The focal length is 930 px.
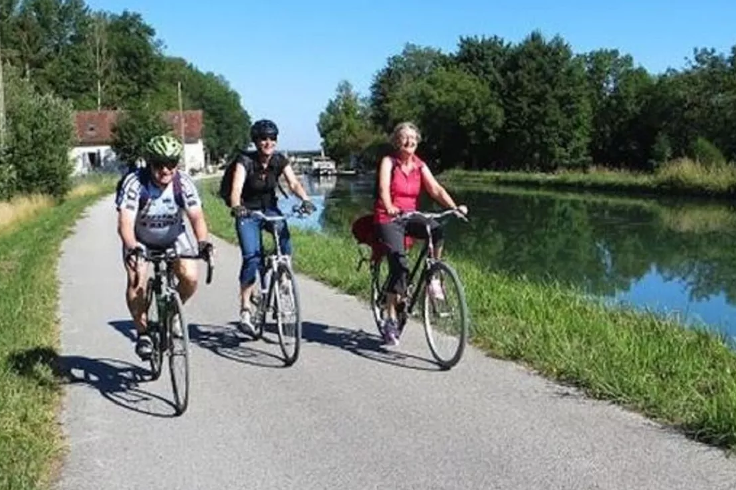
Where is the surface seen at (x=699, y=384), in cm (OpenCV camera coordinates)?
(235, 99, 646)

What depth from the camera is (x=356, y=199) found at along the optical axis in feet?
175

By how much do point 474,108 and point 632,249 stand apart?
179 ft

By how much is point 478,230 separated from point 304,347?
23611 millimetres

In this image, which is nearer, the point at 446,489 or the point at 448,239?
the point at 446,489

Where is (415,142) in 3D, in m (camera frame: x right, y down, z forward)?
(0.40, -0.86, 7.78)

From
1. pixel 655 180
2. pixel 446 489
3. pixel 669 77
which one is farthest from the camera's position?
pixel 669 77

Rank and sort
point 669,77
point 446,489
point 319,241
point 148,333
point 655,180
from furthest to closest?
point 669,77 → point 655,180 → point 319,241 → point 148,333 → point 446,489

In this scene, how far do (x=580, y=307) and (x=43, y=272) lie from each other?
8710 millimetres

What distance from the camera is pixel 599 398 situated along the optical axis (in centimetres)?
631

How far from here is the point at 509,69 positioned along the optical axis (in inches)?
3084

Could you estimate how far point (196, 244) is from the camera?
6884 millimetres

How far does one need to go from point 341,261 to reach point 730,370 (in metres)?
8.72

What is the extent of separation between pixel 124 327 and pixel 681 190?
41437 millimetres

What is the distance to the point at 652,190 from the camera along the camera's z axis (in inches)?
1945

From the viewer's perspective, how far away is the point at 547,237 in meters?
28.3

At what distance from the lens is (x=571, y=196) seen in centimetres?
5260

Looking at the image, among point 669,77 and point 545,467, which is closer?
point 545,467

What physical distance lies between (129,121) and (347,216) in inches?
1209

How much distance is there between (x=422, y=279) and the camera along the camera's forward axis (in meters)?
7.67

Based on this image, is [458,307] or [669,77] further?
[669,77]

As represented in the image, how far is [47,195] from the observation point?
3772 cm

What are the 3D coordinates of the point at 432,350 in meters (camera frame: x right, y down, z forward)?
(0.53, 0.86, 7.56)
